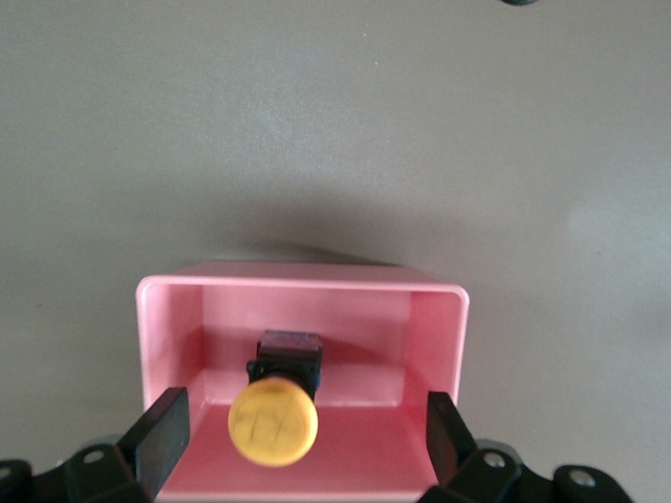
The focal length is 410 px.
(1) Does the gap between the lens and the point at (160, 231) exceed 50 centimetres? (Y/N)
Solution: N
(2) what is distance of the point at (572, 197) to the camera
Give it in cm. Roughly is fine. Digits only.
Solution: 25
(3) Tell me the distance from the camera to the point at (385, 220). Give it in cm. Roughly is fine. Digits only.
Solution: 24
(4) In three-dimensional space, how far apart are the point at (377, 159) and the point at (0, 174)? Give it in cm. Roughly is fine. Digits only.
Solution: 21
